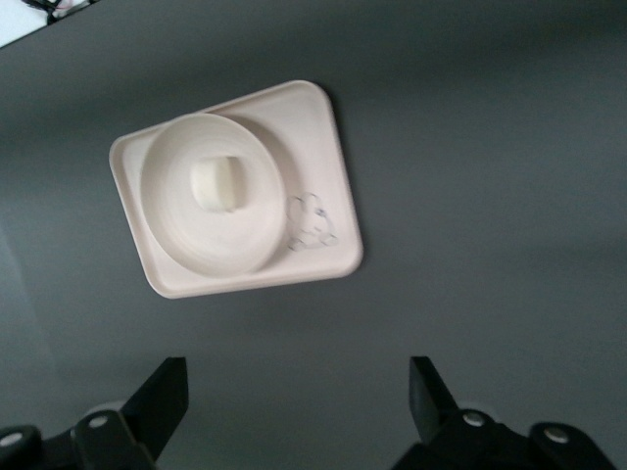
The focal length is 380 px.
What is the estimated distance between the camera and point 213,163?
0.43 m

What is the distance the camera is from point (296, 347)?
48.4 cm

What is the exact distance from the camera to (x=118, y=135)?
0.48 m

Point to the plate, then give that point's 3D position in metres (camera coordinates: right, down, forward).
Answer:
(168, 210), at (-0.188, -0.034, 0.481)

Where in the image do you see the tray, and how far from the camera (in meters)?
(328, 158), 0.412 meters

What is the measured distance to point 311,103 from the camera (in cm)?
40.7

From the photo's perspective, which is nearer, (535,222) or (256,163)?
(535,222)

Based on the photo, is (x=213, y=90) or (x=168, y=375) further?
(x=213, y=90)

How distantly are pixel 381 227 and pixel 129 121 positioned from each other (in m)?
0.34

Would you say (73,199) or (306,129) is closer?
(306,129)

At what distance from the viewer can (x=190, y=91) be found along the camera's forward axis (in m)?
0.44

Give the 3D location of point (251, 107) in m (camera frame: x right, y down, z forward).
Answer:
(-0.073, -0.146, 0.427)

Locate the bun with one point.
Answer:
(222,185)

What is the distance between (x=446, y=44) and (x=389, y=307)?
28.0 centimetres

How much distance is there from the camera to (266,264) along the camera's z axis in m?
0.47

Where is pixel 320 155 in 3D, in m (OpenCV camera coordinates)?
(0.005, -0.089, 0.415)

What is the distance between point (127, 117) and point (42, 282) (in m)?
0.31

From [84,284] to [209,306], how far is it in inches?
8.17

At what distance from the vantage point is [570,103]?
0.34m

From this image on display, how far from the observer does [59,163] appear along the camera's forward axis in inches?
20.42
